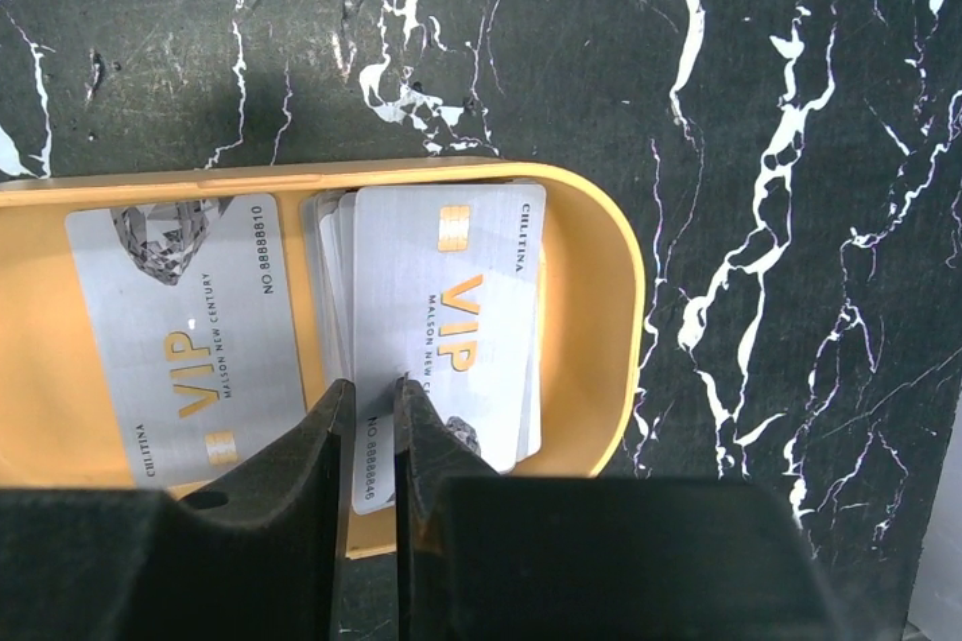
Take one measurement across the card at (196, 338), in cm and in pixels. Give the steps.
True span ≈ 5.3 cm
Opposite edges: (99, 352), (291, 325)
Span in the image = √((291 - 99)² + (352 - 325)²) = 194 px
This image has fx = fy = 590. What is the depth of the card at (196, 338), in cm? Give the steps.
Depth = focal length × true span / span in the image = 590 × 5.3 / 194 = 16.1 cm
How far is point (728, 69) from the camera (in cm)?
18.5
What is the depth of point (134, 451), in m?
0.172
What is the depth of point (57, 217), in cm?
14.8
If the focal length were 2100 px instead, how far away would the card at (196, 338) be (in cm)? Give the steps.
Depth = focal length × true span / span in the image = 2100 × 5.3 / 194 = 57.4 cm
